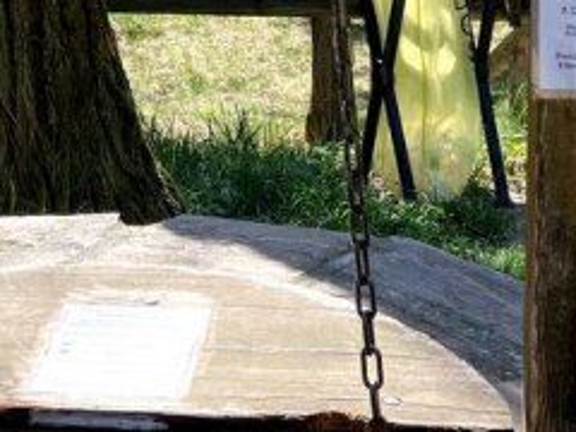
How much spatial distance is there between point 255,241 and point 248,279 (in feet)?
0.88

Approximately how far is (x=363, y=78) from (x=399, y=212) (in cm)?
645

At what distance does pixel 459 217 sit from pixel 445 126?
955mm

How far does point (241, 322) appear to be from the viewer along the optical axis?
356 cm

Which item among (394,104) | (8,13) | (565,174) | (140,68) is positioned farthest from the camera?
(140,68)

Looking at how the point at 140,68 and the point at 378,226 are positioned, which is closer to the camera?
the point at 378,226

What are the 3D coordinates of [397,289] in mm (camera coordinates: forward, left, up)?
(3833, -203, -136)

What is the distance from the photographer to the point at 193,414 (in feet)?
10.3

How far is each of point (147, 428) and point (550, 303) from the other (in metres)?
0.72

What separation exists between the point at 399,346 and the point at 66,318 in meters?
0.59

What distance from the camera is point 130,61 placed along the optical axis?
524 inches

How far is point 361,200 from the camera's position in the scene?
296 cm

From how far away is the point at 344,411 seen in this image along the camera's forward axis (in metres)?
3.16

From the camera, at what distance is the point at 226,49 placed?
13.9m

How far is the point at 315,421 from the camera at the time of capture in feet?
10.3

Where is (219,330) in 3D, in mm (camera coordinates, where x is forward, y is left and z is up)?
(3524, 119, -198)

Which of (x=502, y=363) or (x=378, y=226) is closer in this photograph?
(x=502, y=363)

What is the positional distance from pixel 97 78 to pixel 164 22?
8763 millimetres

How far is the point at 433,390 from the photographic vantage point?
3.28m

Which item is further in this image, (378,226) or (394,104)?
(394,104)

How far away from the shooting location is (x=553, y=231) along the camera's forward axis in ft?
8.93

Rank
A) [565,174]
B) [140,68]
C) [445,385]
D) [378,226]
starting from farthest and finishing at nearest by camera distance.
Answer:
1. [140,68]
2. [378,226]
3. [445,385]
4. [565,174]

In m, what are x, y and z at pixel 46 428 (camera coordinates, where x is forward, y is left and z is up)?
(3.17, 0.38, -0.33)
